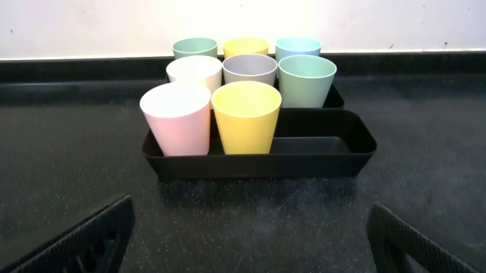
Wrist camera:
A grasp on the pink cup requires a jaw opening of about 66 mm.
